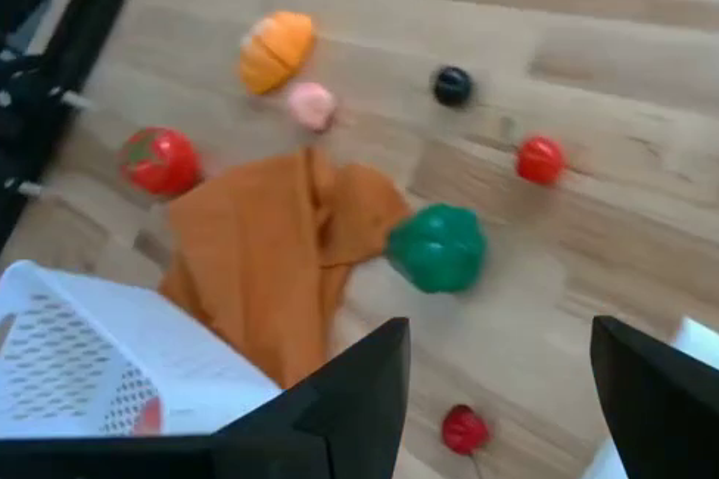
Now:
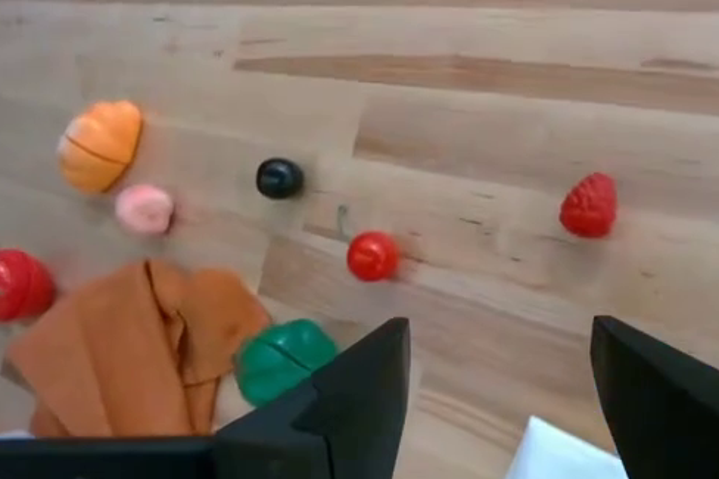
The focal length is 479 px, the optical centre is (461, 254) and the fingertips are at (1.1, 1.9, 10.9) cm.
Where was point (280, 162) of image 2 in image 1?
[456, 71]
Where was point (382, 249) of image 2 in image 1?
[553, 154]
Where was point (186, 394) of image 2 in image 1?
[321, 274]
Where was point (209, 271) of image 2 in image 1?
[360, 167]
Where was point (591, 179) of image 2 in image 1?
out of view
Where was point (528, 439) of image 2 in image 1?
[681, 340]
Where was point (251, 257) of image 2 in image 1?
[404, 158]
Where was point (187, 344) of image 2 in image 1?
[330, 228]
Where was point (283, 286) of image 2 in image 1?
[433, 186]
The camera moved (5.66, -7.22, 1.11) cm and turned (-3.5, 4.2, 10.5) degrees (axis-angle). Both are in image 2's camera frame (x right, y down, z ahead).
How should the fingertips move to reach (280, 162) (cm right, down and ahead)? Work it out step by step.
In image 1: (456, 71)
Lens distortion: small
Corrected for the turn = (456, 71) rotated by (3.5, -4.2, -10.5) degrees = (383, 43)
Shift in y = 43 - 162 = -119 px
Pixels from centre = 43 - 254 = -211 px
Depth = (focal length * move down - pixels from centre * move ahead) / shift = (479 * (-7.22) - (-211) * 1.11) / (-119) = (-3458.38 - (-234.21)) / (-119) = -3224.17 / (-119) = 27.1 cm
Right of the camera = (x - centre x) * depth / focal length = (280 - 461) * 27.1 / 479 = -10.2 cm
Down from the camera = (y - centre y) * depth / focal length = (162 - 254) * 27.1 / 479 = -5.2 cm
From the fingertips = (right, down, depth) - fingertips = (-10.2, -5.2, 27.1) - (1.1, 1.9, 10.9) = (-11.3, -7.1, 16.2) cm
Would the fingertips close on that exact spot? no
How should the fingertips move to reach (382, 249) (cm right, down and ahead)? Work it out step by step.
In image 1: (553, 154)
Lens distortion: small
Corrected for the turn = (553, 154) rotated by (3.5, -4.2, -10.5) degrees = (496, 112)
Shift in y = 112 - 249 = -137 px
Pixels from centre = 112 - 254 = -142 px
Depth = (focal length * move down - pixels from centre * move ahead) / shift = (479 * (-7.22) - (-142) * 1.11) / (-137) = (-3458.38 - (-157.62)) / (-137) = -3300.76 / (-137) = 24.1 cm
Right of the camera = (x - centre x) * depth / focal length = (382 - 461) * 24.1 / 479 = -4.0 cm
Down from the camera = (y - centre y) * depth / focal length = (249 - 254) * 24.1 / 479 = -0.3 cm
From the fingertips = (right, down, depth) - fingertips = (-4.0, -0.3, 24.1) - (1.1, 1.9, 10.9) = (-5.1, -2.2, 13.2) cm
Would the fingertips close on that exact spot? no
